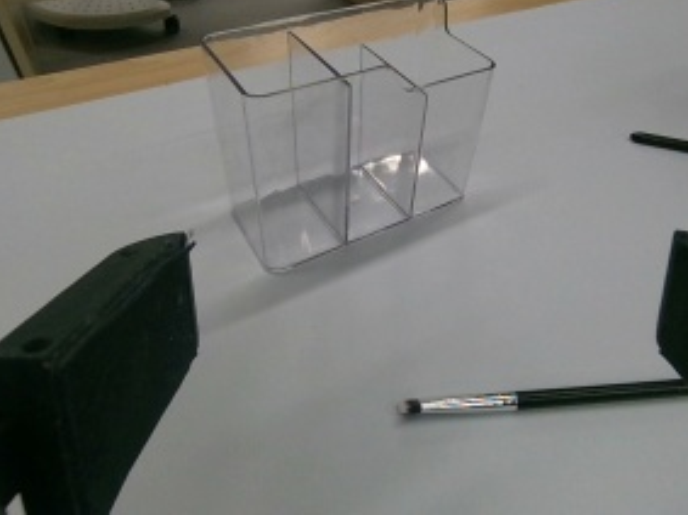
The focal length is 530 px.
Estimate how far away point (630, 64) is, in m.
0.46
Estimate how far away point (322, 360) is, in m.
0.23
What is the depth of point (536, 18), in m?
0.52
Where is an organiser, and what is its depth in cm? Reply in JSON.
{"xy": [348, 134], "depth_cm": 22.7}
